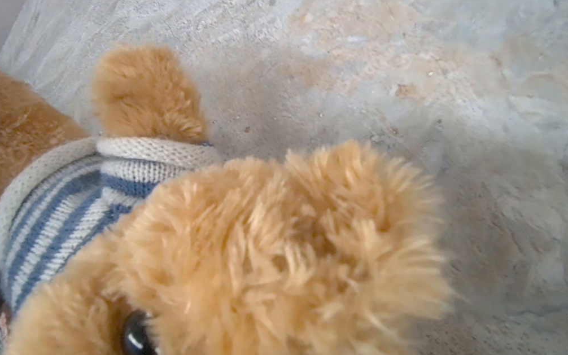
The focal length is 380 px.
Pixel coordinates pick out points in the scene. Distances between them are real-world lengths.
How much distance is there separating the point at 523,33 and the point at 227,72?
0.518 feet

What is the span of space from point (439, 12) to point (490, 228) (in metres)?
0.095

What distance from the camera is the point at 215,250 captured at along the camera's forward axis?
0.294 feet

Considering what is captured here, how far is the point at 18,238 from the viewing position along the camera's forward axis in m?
0.142

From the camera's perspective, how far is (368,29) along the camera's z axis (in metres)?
0.198

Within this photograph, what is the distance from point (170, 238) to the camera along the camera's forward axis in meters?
0.093

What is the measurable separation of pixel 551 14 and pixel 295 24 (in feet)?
0.399

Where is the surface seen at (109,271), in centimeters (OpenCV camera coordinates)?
(-4.6, 2.3, 9.7)

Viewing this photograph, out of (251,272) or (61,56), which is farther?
(61,56)

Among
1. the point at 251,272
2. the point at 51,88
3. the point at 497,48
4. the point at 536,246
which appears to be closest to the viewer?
the point at 251,272

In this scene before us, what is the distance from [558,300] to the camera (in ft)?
0.429

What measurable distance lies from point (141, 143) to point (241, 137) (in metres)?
0.083

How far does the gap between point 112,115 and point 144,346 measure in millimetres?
94

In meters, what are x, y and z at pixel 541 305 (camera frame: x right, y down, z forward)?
(0.083, 0.039, 0.132)

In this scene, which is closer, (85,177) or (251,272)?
(251,272)

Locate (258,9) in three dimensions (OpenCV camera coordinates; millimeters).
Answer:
(-18, -102, 246)

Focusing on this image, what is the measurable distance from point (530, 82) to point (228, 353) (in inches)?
5.71

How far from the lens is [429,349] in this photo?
0.144 metres

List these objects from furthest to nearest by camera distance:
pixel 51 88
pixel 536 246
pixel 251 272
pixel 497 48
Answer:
pixel 51 88 → pixel 497 48 → pixel 536 246 → pixel 251 272

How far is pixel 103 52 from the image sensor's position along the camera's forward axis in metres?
0.343

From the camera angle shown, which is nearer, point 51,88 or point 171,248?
point 171,248

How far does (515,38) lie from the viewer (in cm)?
16.0

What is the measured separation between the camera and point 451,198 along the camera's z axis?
0.155 m
